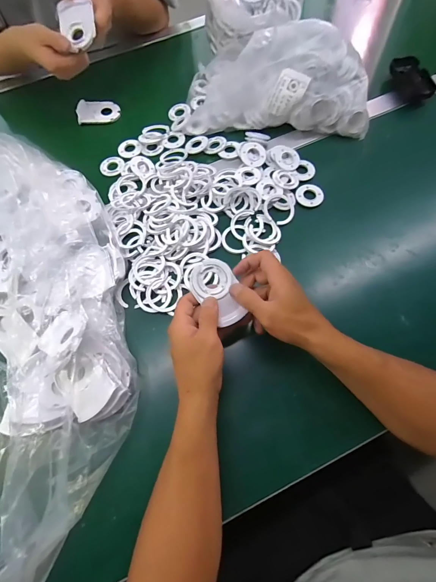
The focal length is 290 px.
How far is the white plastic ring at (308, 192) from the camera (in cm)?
48.8
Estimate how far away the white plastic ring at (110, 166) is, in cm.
54.3
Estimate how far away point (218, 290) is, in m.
0.356
